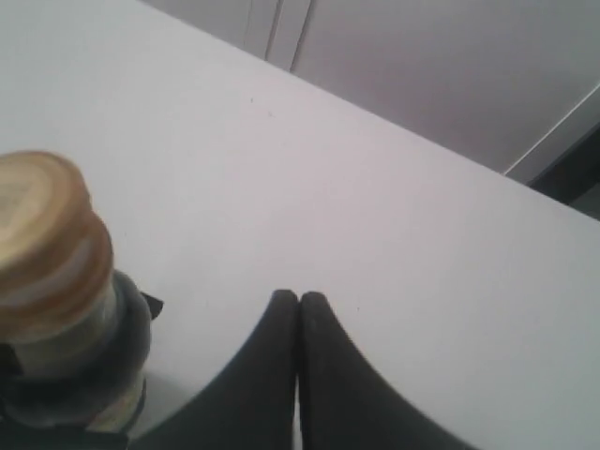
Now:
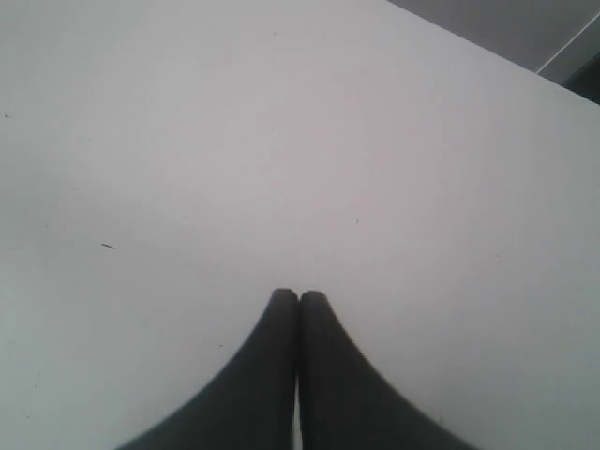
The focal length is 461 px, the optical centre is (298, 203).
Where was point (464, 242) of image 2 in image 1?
[460, 327]
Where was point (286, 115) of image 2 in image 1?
[301, 209]
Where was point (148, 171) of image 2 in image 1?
[181, 258]
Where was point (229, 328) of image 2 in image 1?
hidden
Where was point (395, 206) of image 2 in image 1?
[397, 292]
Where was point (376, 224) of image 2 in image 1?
[381, 309]
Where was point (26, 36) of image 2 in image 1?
[80, 139]
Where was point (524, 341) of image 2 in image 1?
[519, 422]
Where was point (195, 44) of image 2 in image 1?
[223, 147]
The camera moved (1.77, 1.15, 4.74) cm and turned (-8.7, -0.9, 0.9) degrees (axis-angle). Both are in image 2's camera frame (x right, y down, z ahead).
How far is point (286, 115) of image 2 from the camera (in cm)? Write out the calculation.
Same point in image 1: (301, 209)
Lens distortion: small
With the camera's turn undone = (301, 209) rotated by (8.7, 0.9, -0.9) degrees = (308, 138)
Shift in y = 138 - 115 = 23 px
Pixels from centre = 138 - 203 = -65 px
Depth = (focal length * move down - pixels from centre * move ahead) / shift = (461 * 1.15 - (-65) * 4.74) / 23 = (530.15 - (-308.1)) / 23 = 838.25 / 23 = 36.4 cm
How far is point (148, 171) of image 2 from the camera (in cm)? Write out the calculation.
Same point in image 1: (181, 258)
Lens distortion: small
With the camera's turn undone = (181, 258) rotated by (8.7, 0.9, -0.9) degrees = (190, 189)
Shift in x = 190 - 148 = 42 px
Pixels from centre = 190 - 298 = -108 px
Depth = (focal length * move right - pixels from centre * move ahead) / shift = (461 * 1.77 - (-108) * 4.74) / 42 = (815.97 - (-511.92)) / 42 = 1327.89 / 42 = 31.6 cm
